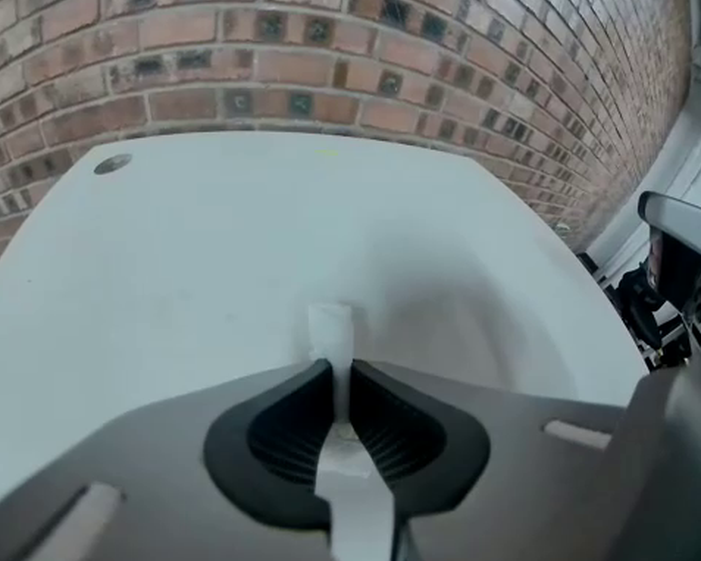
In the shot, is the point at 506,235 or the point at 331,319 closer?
the point at 331,319

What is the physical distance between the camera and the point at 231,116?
0.888 feet

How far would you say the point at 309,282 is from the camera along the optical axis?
0.166 metres

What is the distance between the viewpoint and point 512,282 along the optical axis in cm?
22.6

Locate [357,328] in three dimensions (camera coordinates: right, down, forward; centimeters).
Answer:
(0.5, 3.4, 15.6)

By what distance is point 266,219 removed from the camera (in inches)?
7.59

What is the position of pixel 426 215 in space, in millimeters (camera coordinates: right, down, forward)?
(95, -79, 260)

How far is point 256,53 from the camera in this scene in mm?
204

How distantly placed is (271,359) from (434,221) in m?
0.231

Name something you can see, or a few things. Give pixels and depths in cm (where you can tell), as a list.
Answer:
- brick wall (307, 24)
- small white tissue (331, 322): 11.3 cm
- table (163, 273): 13.6 cm

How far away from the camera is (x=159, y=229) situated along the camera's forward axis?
15.4cm

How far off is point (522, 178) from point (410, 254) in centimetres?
73.6

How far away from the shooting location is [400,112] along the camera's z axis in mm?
349

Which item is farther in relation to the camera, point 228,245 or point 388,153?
point 388,153

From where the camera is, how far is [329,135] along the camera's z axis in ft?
1.135

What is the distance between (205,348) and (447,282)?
0.201 m

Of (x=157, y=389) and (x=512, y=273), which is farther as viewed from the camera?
(x=512, y=273)

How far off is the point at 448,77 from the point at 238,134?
40.5 centimetres
